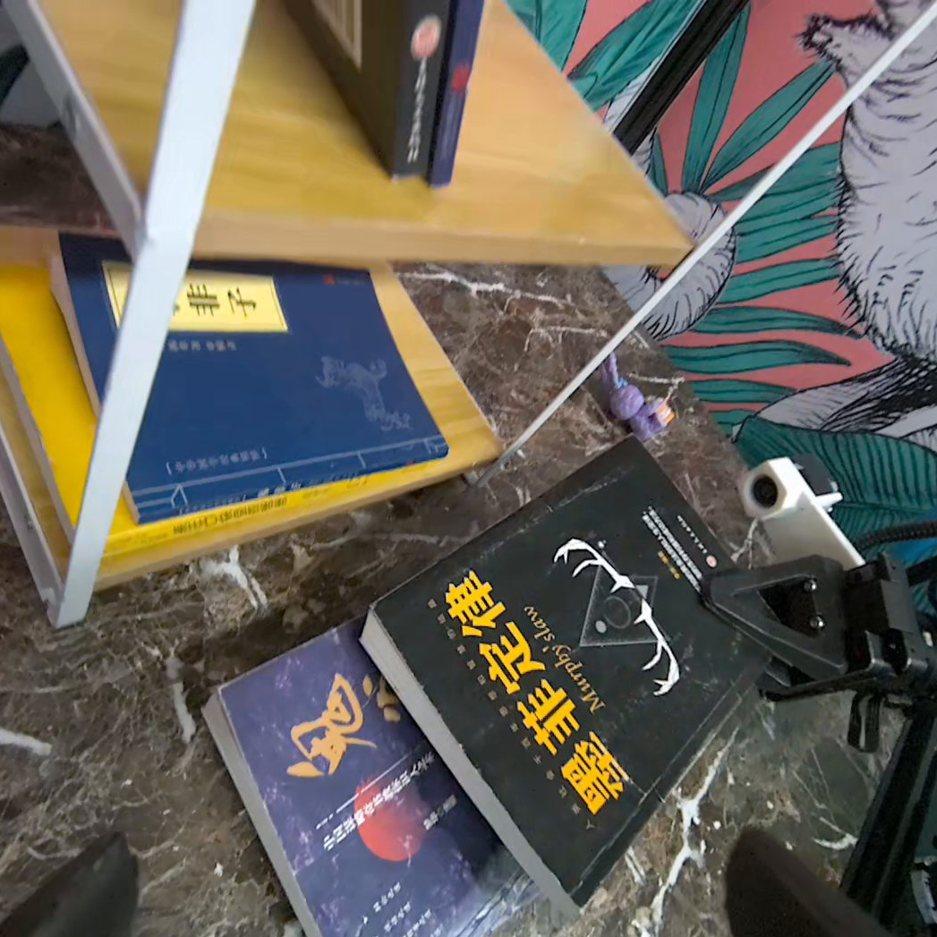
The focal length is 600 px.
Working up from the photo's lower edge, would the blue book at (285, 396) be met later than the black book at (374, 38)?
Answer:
No
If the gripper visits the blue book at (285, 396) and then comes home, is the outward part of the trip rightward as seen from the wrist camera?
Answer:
No
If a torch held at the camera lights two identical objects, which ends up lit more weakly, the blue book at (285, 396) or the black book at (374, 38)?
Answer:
The blue book
